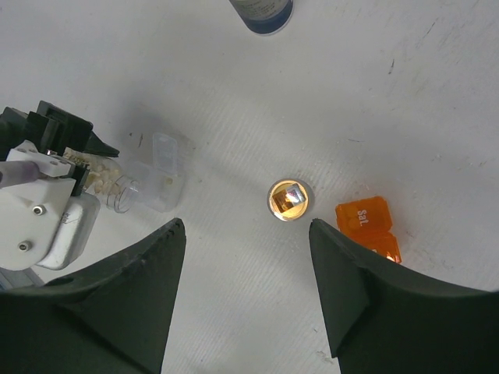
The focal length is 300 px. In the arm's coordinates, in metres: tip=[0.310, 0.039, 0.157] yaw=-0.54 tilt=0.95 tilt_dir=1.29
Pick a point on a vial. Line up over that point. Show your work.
Vial: at (263, 15)
Going straight down, the gripper lands at: (298, 212)
Error right in the image ≈ -0.025 m
Error up in the image ≈ 0.170 m
Image right, in the arm's axes = (cos(yaw), sin(yaw)) = (cos(-0.54), sin(-0.54)) = (0.858, -0.514)
Image up, in the arm's axes = (-sin(yaw), cos(yaw)) = (0.514, 0.858)
Move = error right · image right + error up · image up = -0.025 · (0.858, -0.514) + 0.170 · (0.514, 0.858) = (0.066, 0.159) m
Target = tip + move = (0.310, 0.039) + (0.066, 0.159) = (0.376, 0.198) m
Length of the move = √(0.066² + 0.159²) = 0.172 m
Already lined up (within 0.02 m)? 0.172 ≥ 0.02, so no
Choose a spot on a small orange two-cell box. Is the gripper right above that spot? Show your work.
Small orange two-cell box: at (364, 220)
Going straight down, the gripper lands at: (298, 212)
Error right in the image ≈ 0.056 m
Error up in the image ≈ -0.004 m
Image right, in the arm's axes = (cos(yaw), sin(yaw)) = (cos(-0.54), sin(-0.54)) = (0.858, -0.514)
Image up, in the arm's axes = (-sin(yaw), cos(yaw)) = (0.514, 0.858)
Move = error right · image right + error up · image up = 0.056 · (0.858, -0.514) + (-0.004) · (0.514, 0.858) = (0.046, -0.032) m
Target = tip + move = (0.310, 0.039) + (0.046, -0.032) = (0.356, 0.007) m
Length of the move = √(0.046² + (-0.032)²) = 0.056 m
Lined up (within 0.02 m)? 0.056 ≥ 0.02, so no
